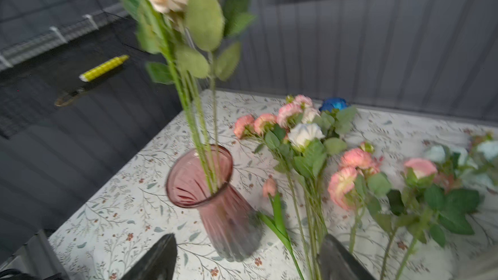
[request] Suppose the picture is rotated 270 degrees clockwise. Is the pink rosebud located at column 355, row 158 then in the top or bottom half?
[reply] top
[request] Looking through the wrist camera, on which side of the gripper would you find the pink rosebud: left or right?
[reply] right
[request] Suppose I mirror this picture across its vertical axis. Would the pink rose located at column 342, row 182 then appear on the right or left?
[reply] left
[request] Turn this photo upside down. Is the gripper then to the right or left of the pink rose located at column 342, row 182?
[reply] right
